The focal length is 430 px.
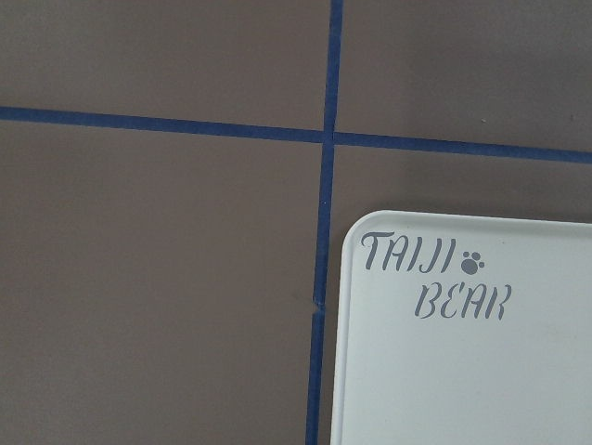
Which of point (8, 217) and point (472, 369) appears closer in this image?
point (8, 217)

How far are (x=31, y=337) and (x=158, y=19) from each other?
0.856ft

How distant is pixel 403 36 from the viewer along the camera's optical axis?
349 millimetres

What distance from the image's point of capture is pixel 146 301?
33.4cm

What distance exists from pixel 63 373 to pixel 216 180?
0.188 metres

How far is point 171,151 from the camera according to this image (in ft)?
1.095

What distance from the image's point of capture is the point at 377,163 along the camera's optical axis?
0.349m

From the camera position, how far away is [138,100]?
331mm

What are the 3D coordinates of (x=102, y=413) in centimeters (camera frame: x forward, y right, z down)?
(33.2, -14.9, 14.8)

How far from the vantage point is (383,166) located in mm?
349

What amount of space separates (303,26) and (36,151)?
22.6 centimetres

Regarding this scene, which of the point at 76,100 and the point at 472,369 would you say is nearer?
the point at 76,100

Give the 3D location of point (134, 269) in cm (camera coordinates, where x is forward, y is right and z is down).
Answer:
(33.3, -12.5, 3.6)

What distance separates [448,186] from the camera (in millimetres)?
354

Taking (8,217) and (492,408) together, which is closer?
(8,217)

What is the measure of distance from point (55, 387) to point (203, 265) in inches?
5.74

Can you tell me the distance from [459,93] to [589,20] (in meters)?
0.133

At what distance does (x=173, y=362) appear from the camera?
13.24 inches

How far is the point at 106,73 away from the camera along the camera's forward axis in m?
0.328

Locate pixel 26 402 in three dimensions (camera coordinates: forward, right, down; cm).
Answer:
(32.7, -20.5, 13.7)

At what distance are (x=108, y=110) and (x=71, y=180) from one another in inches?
2.37
